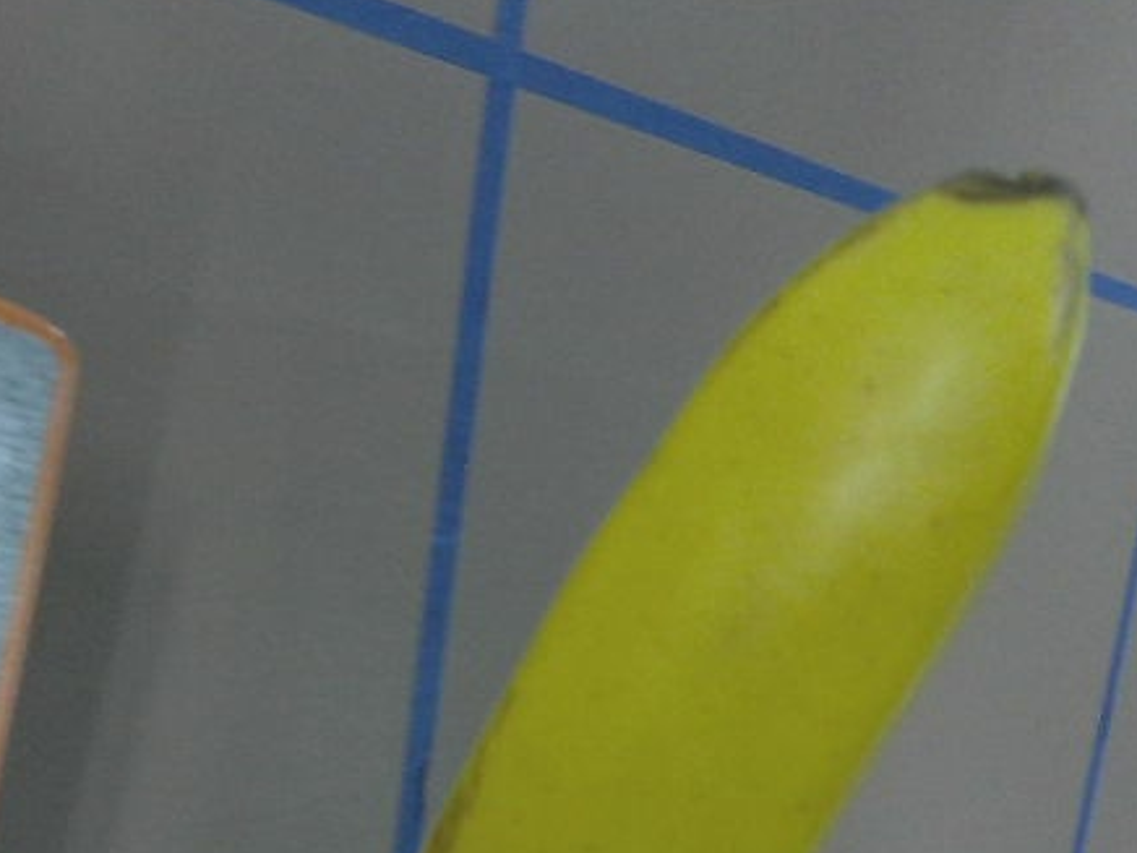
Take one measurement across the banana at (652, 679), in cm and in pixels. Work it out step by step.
Real size ~ 3.2 cm
Opposite edges: (542, 625), (856, 778)
Apparent size = sqrt((856 - 542)**2 + (778 - 625)**2) = 349 px
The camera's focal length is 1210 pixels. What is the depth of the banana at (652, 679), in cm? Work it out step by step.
Depth = focal length * real size / apparent size = 1210 * 3.2 / 349 = 11.1 cm
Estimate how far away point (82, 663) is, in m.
0.297
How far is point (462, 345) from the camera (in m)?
0.340
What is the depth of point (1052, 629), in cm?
50.8
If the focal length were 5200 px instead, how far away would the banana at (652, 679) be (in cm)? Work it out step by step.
Depth = focal length * real size / apparent size = 5200 * 3.2 / 349 = 47.7 cm
